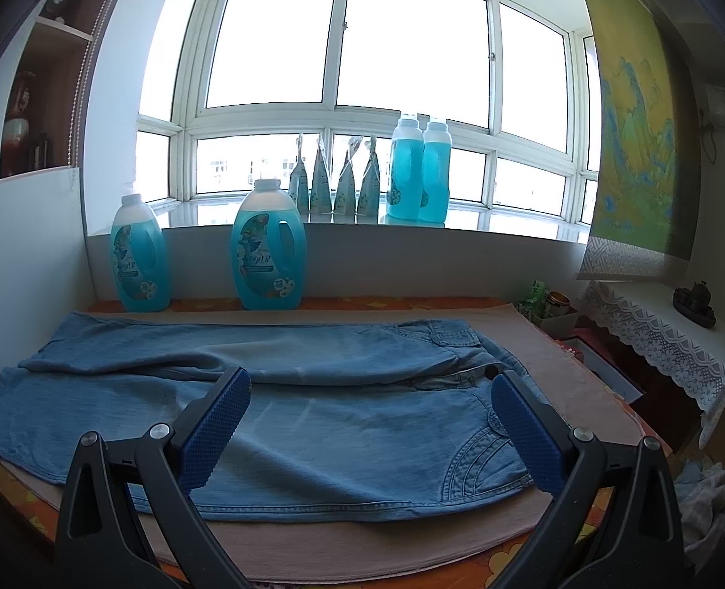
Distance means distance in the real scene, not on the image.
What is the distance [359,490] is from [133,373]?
39.3 cm

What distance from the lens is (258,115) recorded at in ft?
3.353

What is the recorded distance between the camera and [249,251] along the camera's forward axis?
552 millimetres

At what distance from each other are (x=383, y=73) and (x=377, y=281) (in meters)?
1.009

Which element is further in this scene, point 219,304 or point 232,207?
point 232,207

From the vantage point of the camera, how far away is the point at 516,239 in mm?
716

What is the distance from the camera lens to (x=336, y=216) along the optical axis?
0.724m

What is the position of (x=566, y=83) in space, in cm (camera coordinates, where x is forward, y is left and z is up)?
(114.3, -130.3, 135.9)

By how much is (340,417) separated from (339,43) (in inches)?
53.82

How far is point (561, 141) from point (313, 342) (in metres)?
1.906

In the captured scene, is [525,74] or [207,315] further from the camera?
[525,74]

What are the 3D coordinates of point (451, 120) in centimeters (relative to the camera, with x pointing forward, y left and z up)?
(119.8, -43.2, 85.4)

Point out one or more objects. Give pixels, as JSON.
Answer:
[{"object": "lace-covered shelf", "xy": [660, 320]}]

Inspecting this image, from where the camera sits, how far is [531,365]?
1.526 ft

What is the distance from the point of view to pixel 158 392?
1.065ft

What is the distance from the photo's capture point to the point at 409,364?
0.440 m

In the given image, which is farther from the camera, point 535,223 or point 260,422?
point 535,223

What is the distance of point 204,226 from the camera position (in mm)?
581
